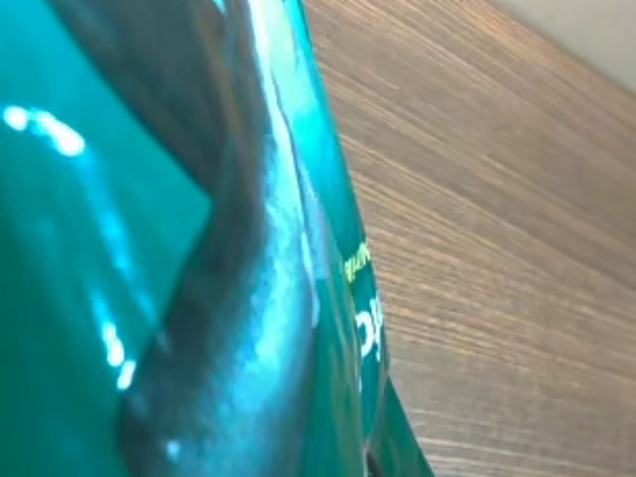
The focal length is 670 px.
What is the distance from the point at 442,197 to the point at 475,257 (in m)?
0.029

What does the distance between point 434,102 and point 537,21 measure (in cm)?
10.8

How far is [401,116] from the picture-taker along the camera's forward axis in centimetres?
27.5

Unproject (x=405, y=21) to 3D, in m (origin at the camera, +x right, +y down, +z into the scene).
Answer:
(0.039, -0.095, 0.294)

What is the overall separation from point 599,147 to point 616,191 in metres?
0.026

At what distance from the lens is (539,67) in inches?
13.87

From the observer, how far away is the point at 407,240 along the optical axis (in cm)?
25.7

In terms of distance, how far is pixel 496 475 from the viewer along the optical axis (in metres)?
0.252

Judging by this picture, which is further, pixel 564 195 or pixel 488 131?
pixel 564 195

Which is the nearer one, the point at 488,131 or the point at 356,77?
the point at 356,77

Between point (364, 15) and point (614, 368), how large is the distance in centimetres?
20.2

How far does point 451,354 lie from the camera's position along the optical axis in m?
0.255

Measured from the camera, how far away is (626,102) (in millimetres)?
402

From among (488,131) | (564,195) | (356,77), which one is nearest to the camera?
(356,77)

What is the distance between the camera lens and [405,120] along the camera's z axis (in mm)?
276

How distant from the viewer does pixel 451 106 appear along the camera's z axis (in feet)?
0.974

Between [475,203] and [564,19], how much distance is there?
5.28 inches

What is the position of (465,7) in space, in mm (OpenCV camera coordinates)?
(72, -113, 325)

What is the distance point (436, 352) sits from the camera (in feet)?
0.822

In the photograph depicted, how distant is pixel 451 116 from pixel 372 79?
0.046m

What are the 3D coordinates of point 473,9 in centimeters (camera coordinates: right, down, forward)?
(7.7, -11.3, 32.9)

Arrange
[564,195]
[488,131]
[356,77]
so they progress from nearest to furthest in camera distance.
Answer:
1. [356,77]
2. [488,131]
3. [564,195]
